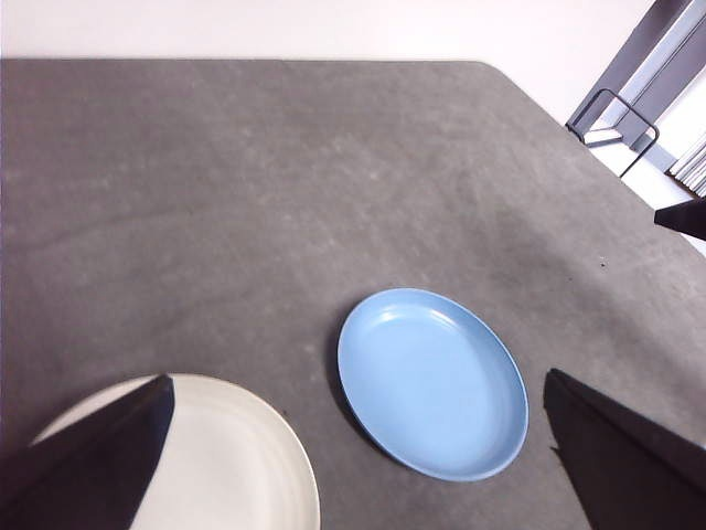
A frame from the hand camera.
the blue plate @ [435, 389] physical width (centimetres):
19.8
